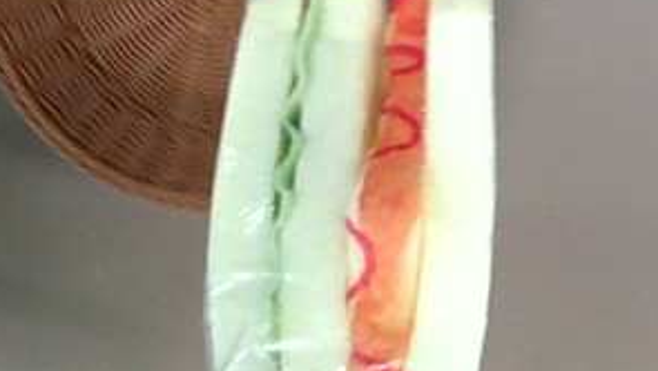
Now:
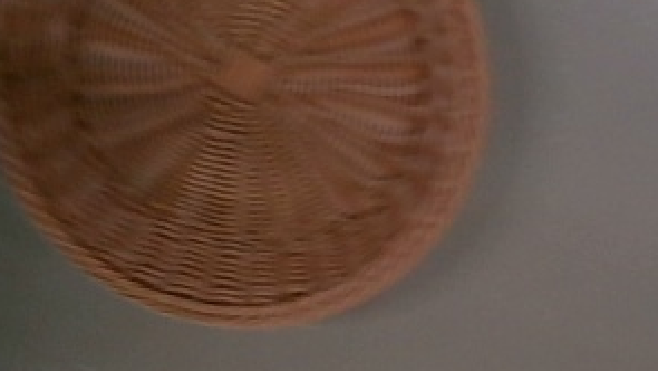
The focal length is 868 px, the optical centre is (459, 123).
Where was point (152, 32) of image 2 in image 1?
out of view
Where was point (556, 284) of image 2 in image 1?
[551, 161]
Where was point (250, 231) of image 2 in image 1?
hidden
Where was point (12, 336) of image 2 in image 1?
[26, 244]
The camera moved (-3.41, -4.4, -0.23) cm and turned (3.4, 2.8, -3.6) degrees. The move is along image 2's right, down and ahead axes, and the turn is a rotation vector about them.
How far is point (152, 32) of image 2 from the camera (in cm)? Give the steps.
Same point in image 1: out of view, so can't triangulate
Depth ~ 51.7 cm
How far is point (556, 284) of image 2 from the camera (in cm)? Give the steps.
Same point in image 1: (551, 161)
Lens distortion: small
Corrected for the turn = (551, 161) rotated by (-3.4, -2.8, 3.6) degrees = (504, 217)
Parallax in y = 217 - 284 = -67 px
Pixels from centre = 217 - 123 = 94 px
Depth = (focal length * move down - pixels from centre * move ahead) / parallax = (868 * (-4.4) - 94 * (-0.23)) / (-67) = (-3819.2 - (-21.62)) / (-67) = -3797.58 / (-67) = 56.7 cm
